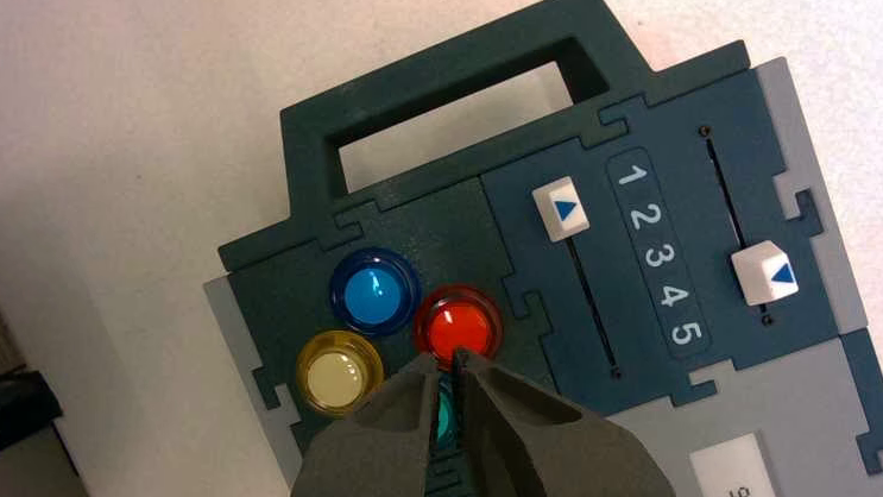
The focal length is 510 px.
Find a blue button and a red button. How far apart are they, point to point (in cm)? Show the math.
Blue button: pixel (372, 295), depth ≈ 17.8 cm
Red button: pixel (455, 316), depth ≈ 17.7 cm
Offset in the image plane ≈ 3.0 cm
Depth offset = 17.8 − 17.7 = 0.1 cm
Distance = √(offset in the image plane² + depth offset²) = √(3.0² + 0.1²) = 3.0 cm
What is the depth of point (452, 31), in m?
0.26
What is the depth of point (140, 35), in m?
0.27
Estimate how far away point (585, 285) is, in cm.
18.2
